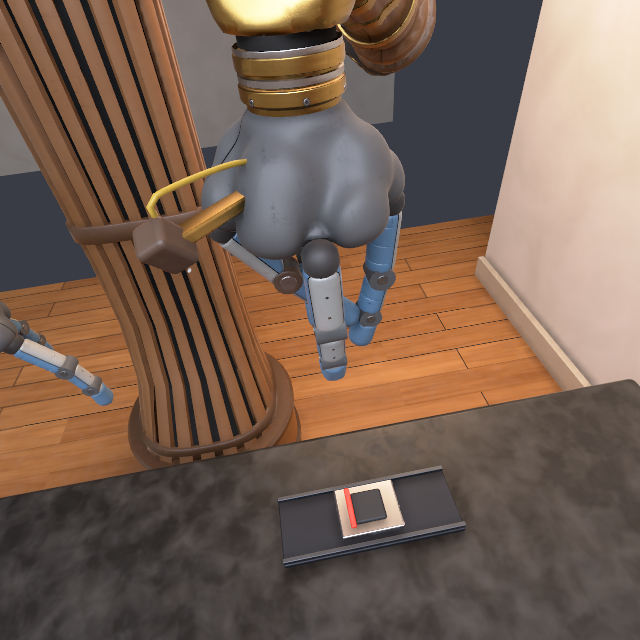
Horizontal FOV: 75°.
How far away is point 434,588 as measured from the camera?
1.769 feet

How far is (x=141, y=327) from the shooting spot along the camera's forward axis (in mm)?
1215

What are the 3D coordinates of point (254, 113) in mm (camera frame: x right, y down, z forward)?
(-36, -112, 225)

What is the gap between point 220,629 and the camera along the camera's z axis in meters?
0.525

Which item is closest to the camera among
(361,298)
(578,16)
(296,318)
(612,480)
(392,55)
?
(361,298)

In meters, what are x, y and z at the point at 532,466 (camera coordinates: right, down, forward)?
(0.334, 0.230, 0.649)

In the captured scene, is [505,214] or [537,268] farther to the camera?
[505,214]

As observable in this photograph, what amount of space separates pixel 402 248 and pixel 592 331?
50.08 inches

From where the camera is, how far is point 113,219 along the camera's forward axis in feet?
3.298

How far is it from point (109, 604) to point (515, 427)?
66.3cm

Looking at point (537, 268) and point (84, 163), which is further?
point (537, 268)

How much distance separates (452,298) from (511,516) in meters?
1.736

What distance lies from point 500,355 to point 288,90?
192.2 cm

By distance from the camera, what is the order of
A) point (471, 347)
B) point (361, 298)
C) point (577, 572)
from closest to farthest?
point (361, 298), point (577, 572), point (471, 347)

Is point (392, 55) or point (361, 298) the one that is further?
point (392, 55)

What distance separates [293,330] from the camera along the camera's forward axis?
2.143 m

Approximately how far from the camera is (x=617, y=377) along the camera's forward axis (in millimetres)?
1479

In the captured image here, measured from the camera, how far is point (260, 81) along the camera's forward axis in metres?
0.207

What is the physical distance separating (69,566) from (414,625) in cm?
48.6

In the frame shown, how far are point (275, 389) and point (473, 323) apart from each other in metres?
1.137

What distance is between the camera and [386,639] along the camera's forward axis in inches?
19.85

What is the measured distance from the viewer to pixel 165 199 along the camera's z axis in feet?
3.265

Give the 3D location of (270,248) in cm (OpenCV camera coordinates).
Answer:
(-2.7, -3.9, 22.7)
